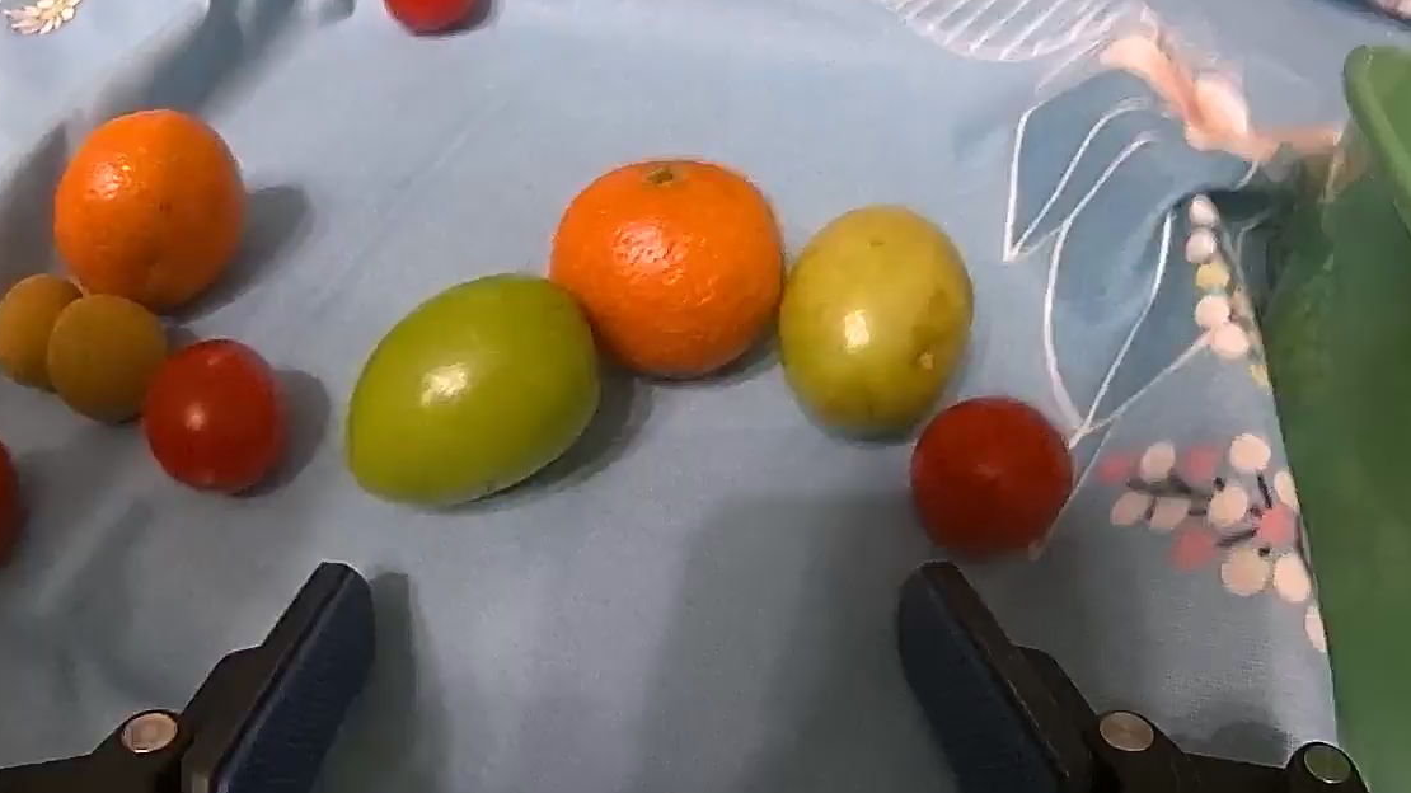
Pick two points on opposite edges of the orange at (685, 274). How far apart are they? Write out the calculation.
Real span ≈ 3.9 cm
Edge pixels: (609, 173), (743, 352)
Span in the image = √((743 - 609)² + (352 - 173)²) = 224 px
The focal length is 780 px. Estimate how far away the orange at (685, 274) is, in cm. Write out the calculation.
Depth = focal length · real span / span in the image = 780 · 3.9 / 224 = 13.6 cm
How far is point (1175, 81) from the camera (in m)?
0.178
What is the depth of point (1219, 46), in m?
0.238
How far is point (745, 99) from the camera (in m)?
0.204
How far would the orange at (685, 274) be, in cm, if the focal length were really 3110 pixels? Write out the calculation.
Depth = focal length · real span / span in the image = 3110 · 3.9 / 224 = 54.1 cm
